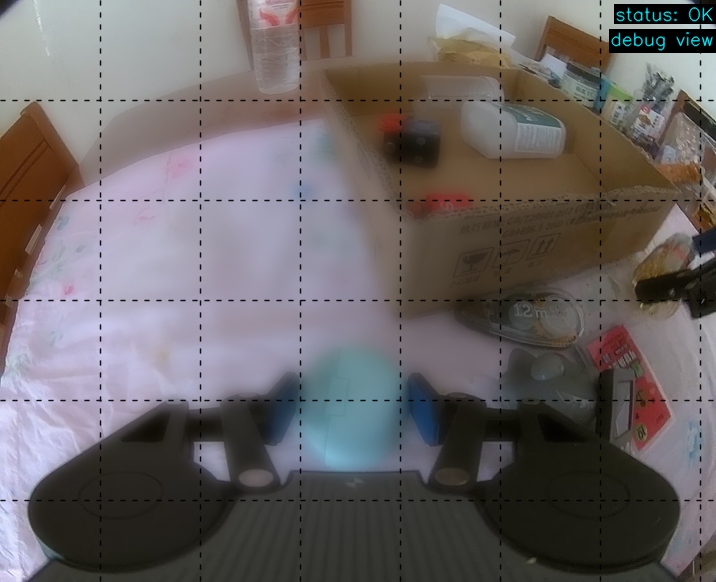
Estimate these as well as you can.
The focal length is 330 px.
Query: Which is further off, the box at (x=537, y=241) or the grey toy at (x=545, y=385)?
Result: the box
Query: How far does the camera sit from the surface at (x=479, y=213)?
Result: 5.0 inches
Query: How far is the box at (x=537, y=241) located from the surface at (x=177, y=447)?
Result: 7.0 inches
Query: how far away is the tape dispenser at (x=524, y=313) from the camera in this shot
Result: 6.9 inches
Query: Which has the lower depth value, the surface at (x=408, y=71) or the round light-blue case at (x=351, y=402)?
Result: the round light-blue case at (x=351, y=402)
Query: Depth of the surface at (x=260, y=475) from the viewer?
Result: 2.4 inches
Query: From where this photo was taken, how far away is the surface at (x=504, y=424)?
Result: 3.5 inches
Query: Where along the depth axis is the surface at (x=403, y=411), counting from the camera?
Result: 5.3 inches
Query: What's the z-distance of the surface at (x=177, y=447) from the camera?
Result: 2.7 inches
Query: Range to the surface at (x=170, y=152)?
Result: 11.8 inches
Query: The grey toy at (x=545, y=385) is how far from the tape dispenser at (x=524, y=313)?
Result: 2.3 inches
